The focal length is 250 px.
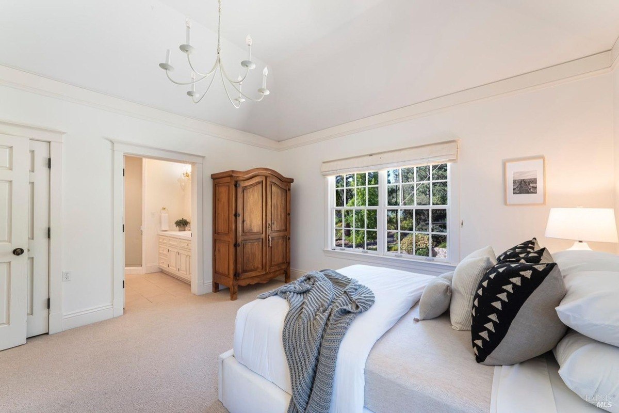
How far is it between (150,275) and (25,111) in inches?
136

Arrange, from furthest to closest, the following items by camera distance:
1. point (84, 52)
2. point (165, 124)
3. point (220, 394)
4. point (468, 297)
point (165, 124) > point (84, 52) > point (220, 394) > point (468, 297)

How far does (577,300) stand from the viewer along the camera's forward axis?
0.84 m

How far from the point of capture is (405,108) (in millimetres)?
3412

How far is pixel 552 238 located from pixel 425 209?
1.23m

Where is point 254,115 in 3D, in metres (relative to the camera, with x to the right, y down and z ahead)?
(-0.91, -1.51, 4.23)

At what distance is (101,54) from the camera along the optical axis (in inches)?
106

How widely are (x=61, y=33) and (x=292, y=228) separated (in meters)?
3.77

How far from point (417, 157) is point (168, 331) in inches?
139

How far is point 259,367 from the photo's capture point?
1445 mm

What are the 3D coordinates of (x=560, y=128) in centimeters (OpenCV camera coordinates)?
(245, -76, 249)

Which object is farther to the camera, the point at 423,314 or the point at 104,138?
the point at 104,138

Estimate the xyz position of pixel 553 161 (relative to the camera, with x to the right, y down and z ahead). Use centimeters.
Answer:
(241, -45, 252)

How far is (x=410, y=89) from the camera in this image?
126 inches

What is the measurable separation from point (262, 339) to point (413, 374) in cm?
82

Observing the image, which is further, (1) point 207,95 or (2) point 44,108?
(1) point 207,95

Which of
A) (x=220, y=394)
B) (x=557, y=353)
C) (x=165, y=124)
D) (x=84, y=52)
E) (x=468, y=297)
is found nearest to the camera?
(x=557, y=353)

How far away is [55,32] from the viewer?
2.42 metres

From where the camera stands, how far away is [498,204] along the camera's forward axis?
277cm

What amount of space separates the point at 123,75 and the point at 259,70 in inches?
63.4

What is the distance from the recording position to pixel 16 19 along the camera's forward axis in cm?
225

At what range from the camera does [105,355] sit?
227 centimetres
